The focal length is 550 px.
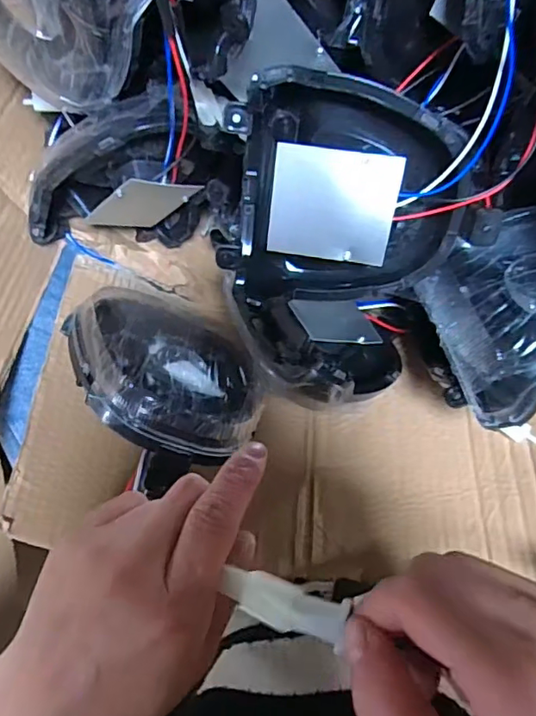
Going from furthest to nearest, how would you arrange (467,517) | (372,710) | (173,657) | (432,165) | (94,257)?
(94,257) > (467,517) > (432,165) > (173,657) > (372,710)

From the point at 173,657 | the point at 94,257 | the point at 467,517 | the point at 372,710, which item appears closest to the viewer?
the point at 372,710

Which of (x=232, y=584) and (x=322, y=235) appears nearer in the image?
(x=232, y=584)

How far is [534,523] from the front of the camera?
342 mm

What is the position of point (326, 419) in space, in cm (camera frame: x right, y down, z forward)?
(4.4, 4.7, 41.6)

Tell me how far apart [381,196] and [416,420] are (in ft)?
0.572

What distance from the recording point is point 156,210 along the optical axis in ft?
1.421

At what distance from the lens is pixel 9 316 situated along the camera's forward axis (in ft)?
1.179

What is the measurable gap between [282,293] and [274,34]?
15.1 cm

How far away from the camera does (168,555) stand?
0.624 feet

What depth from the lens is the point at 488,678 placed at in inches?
5.32

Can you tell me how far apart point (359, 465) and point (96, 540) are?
23.4 cm

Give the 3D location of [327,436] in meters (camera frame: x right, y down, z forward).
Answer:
(0.045, 0.059, 0.409)

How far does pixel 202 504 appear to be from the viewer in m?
0.198

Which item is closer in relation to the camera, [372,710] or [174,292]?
[372,710]

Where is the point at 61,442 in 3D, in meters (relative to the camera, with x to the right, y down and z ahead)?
(-0.127, 0.052, 0.337)

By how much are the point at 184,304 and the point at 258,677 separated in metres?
0.288

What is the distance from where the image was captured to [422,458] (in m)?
0.387

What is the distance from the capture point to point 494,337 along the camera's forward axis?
12.26 inches

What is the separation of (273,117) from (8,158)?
0.195 m

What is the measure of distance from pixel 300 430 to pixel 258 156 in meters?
0.198

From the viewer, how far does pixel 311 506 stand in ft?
1.257
